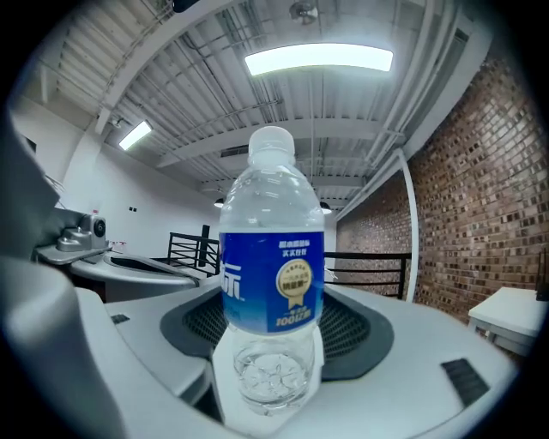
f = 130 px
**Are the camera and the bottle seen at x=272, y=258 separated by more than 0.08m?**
No

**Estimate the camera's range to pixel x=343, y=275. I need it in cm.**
Approximately 359.2cm

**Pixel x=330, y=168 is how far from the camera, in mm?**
Approximately 2842mm

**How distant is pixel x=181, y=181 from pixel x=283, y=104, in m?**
Approximately 3.584m

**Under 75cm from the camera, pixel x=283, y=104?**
No

